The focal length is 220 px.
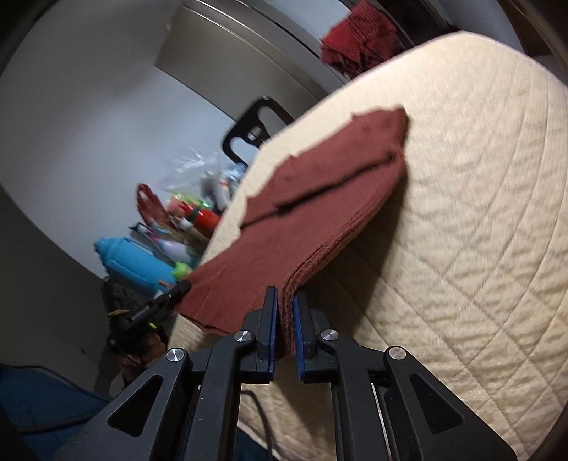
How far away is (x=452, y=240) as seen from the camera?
13.1 centimetres

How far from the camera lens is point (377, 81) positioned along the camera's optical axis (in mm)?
394

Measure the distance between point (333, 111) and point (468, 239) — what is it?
0.50 meters

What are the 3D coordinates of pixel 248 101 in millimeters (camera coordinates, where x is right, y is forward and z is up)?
(-227, 1240, 917)

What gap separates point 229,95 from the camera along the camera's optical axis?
4.011ft

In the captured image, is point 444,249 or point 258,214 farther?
point 258,214

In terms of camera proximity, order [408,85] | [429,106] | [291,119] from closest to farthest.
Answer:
[429,106]
[408,85]
[291,119]

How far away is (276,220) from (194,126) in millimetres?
1265

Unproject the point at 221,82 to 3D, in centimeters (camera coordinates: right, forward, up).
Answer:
(-40.2, 114.0, 103.7)

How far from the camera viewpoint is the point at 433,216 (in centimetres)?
15.5

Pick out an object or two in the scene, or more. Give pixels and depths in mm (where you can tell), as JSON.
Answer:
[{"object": "blue bottle", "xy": [135, 266], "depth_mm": 630}, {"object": "sweater", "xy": [320, 213]}]

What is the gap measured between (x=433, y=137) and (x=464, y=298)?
18.7 centimetres

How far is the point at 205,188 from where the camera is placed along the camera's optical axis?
2.821 feet

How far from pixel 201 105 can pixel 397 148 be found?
4.954ft

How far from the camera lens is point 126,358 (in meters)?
0.23

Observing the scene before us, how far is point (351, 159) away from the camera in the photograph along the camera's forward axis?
0.908ft

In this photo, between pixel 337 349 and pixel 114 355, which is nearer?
pixel 337 349

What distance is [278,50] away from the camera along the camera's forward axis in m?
0.87
